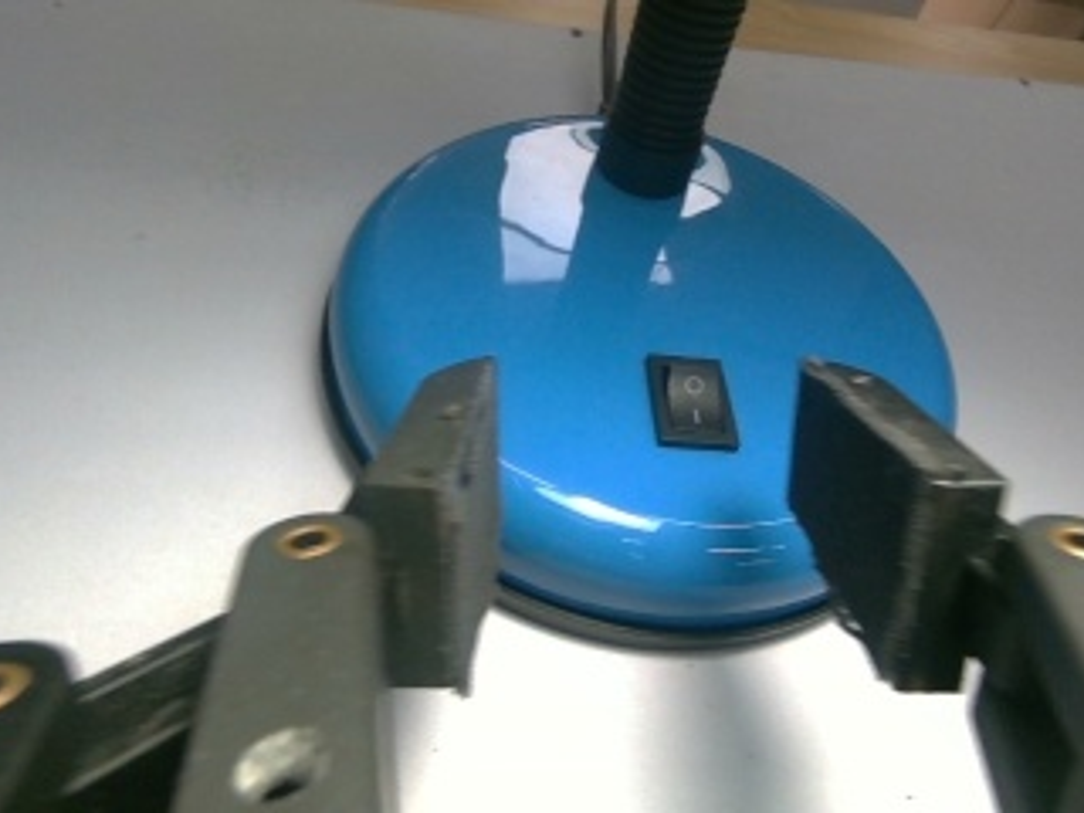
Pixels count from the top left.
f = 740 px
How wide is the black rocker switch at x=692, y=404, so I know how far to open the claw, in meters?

0.015 meters

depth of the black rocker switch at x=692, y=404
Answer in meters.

0.138 meters

